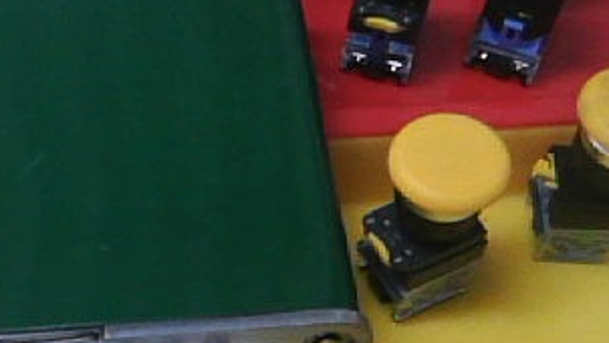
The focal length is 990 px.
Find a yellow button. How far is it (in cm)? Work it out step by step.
Location: (448, 162)
Edges: (408, 123), (488, 203)
Size in the image = sqrt((488 - 408)^2 + (203 - 123)^2) = 113 px
Actual size ≈ 3.6 cm
Depth = focal length * actual size / size in the image = 990 * 3.6 / 113 = 31.5 cm
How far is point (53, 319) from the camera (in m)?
0.29
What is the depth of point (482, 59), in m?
0.42
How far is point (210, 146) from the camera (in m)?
0.32
